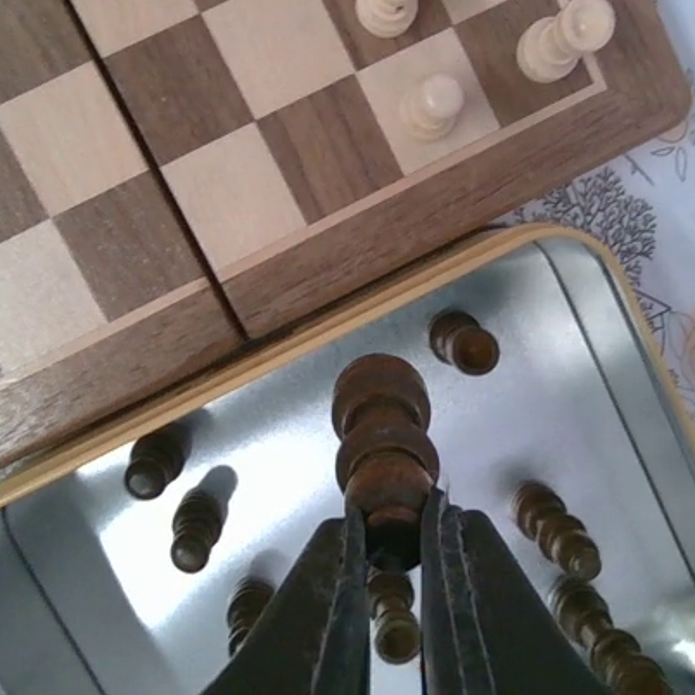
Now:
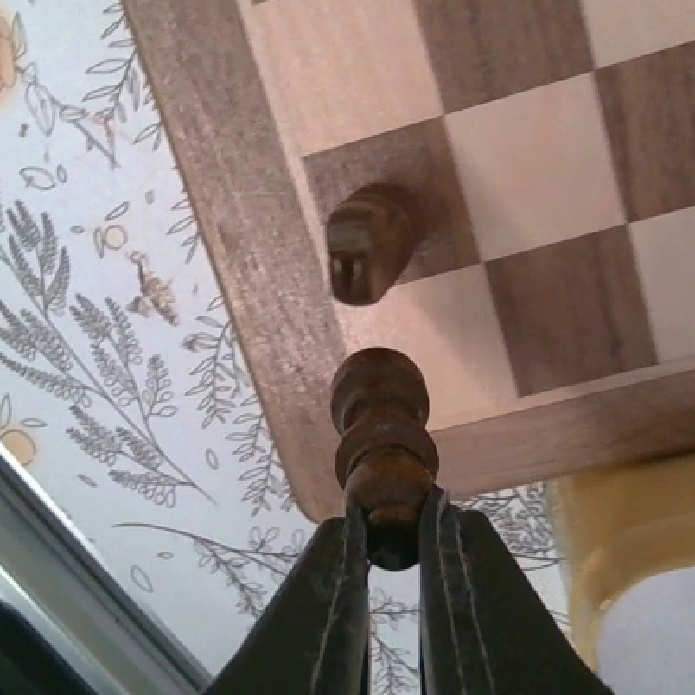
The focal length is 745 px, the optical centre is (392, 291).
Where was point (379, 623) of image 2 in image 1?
out of view
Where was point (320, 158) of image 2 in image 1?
out of view
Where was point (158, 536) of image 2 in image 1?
out of view
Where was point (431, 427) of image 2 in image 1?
out of view
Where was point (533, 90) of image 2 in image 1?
out of view
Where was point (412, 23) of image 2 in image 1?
out of view
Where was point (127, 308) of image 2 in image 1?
out of view
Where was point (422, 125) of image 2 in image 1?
out of view
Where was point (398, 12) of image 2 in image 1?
out of view
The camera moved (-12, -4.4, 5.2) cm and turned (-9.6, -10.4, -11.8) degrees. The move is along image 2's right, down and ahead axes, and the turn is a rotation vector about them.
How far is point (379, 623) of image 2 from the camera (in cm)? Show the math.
In image 1: out of view, so can't triangulate
Depth by eye ≈ 20.6 cm
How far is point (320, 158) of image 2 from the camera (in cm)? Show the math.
In image 1: out of view, so can't triangulate
Depth by eye ≈ 15.0 cm
